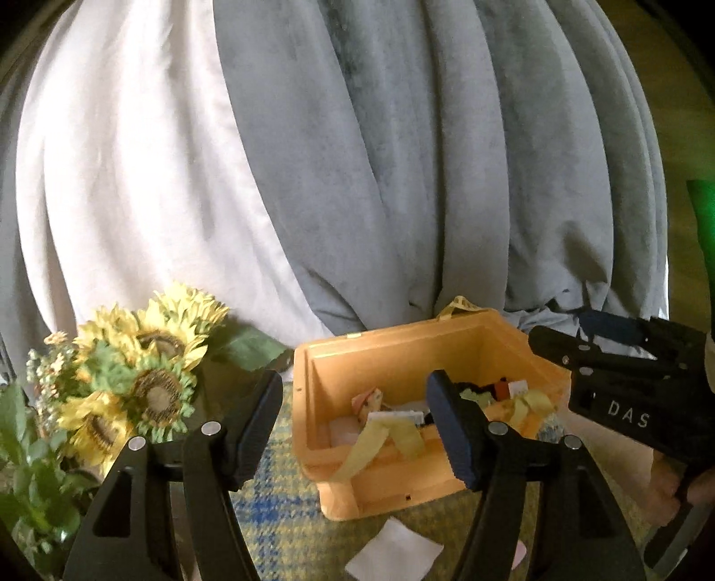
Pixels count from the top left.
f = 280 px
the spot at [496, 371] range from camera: 13.9 in.
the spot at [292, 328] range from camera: 16.2 in.
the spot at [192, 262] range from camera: 11.9 in.
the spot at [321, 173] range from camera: 11.1 in.
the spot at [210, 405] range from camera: 10.8 in.
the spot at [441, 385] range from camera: 3.9 in.
